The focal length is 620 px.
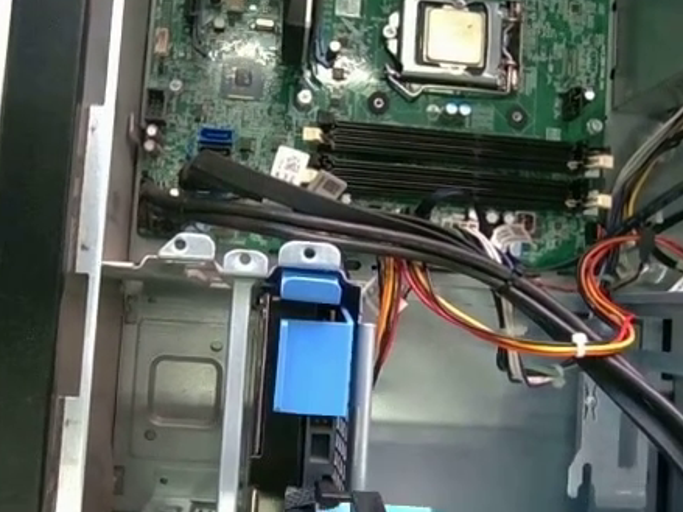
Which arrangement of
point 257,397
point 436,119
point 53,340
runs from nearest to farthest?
point 53,340, point 257,397, point 436,119

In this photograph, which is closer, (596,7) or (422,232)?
(422,232)

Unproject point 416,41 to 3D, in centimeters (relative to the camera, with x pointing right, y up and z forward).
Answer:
(3.9, 11.3, 32.9)

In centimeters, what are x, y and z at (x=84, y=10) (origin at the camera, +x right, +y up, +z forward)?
(-6.6, 6.3, 15.4)

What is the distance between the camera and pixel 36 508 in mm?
142

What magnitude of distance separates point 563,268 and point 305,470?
0.703ft

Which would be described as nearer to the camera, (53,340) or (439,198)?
(53,340)

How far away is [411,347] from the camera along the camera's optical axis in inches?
13.25

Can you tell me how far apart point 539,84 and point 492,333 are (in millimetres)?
161

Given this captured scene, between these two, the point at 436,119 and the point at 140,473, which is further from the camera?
the point at 436,119

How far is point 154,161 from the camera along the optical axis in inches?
12.04

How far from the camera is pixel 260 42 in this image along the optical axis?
0.321 m

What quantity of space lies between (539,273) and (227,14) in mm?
212

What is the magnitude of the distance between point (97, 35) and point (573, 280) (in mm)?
263

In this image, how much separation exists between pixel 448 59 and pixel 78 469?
269mm

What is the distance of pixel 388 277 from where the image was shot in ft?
0.865

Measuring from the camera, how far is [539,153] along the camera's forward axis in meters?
0.333

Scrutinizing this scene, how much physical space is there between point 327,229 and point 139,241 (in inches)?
4.28

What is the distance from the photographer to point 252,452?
0.172 metres

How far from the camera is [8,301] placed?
145 mm

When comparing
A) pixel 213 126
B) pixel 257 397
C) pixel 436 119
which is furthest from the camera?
pixel 436 119

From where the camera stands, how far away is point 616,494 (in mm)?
285

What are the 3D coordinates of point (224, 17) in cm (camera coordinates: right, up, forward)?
(-6.1, 12.4, 31.9)
